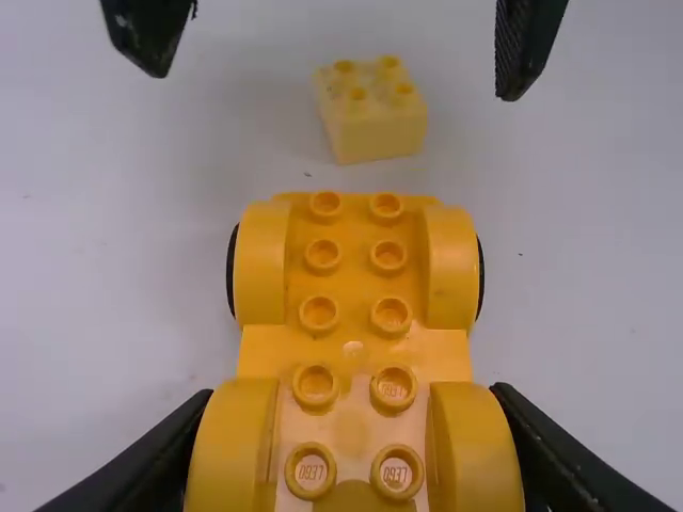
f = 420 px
[request] In your own frame, how far and which ways do you need to move to touch the small yellow block? Reply in plain English.
[reply] 0.007 metres right, 0.054 metres up and 0.073 metres forward to reach the small yellow block.
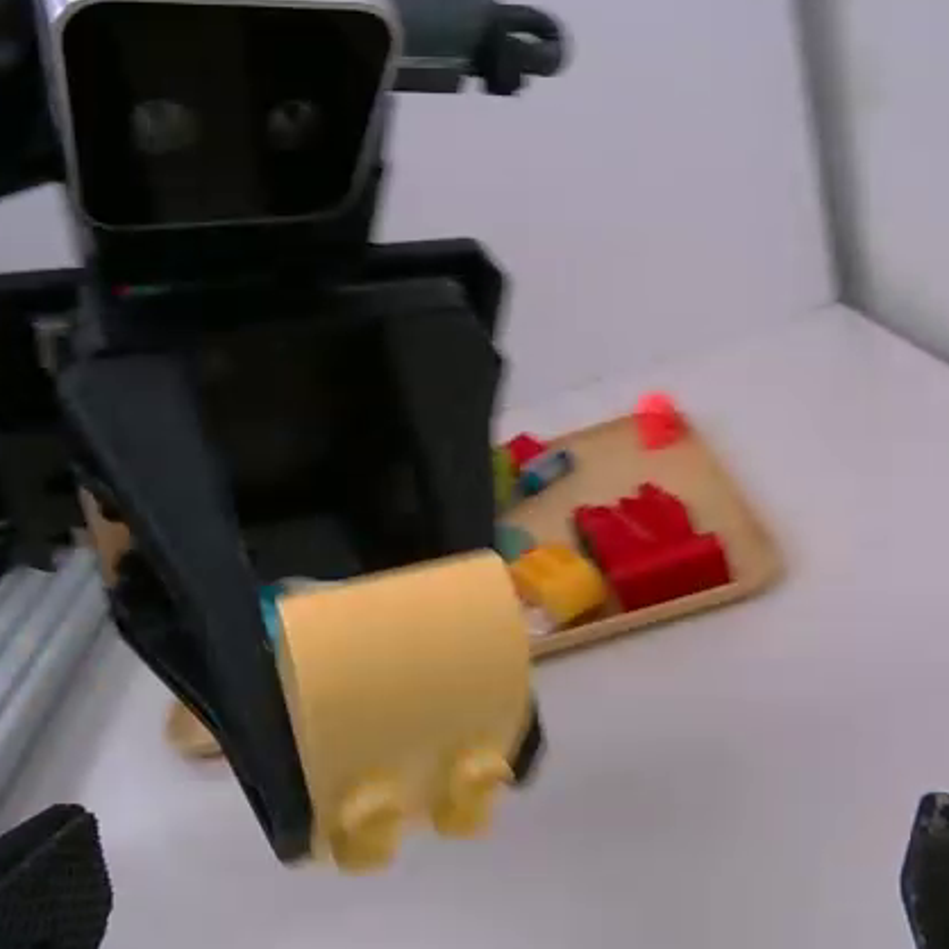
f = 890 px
[request] In your own frame, how far and which ways do you need to move to touch the block? Reply in plain English.
[reply] 0.013 metres left, 0.001 metres up and 0.029 metres forward to reach the block.
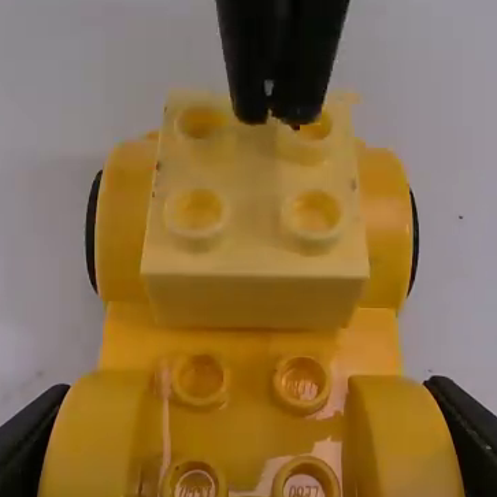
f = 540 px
[request] In your own frame, how far and which ways do you need to move to touch the pale yellow block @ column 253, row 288? Reply in plain English.
[reply] 0.001 metres right, 0.027 metres up and 0.001 metres back to reach the pale yellow block.
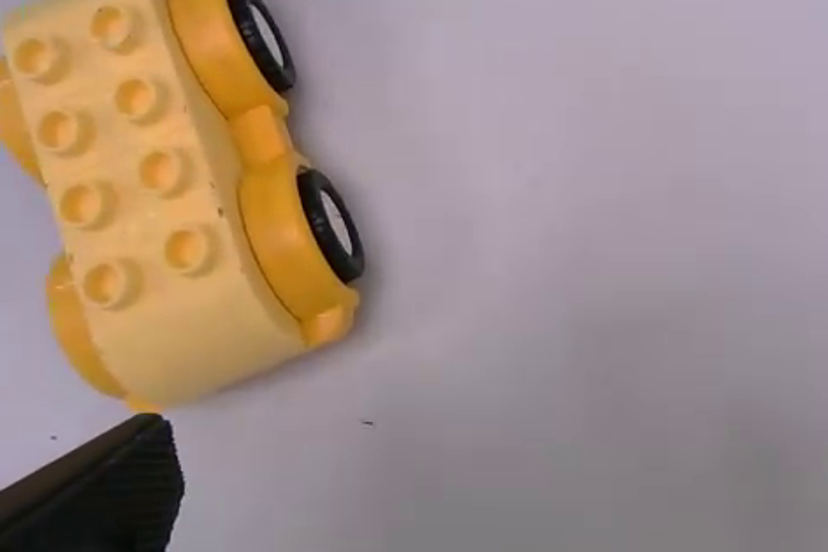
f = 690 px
[request] In your own frame, how far and which ways do you need to move to touch the tiny base studs @ column 164, row 174? Reply in plain English.
[reply] 0.065 metres left, 0.020 metres up and 0.049 metres forward to reach the tiny base studs @ column 164, row 174.
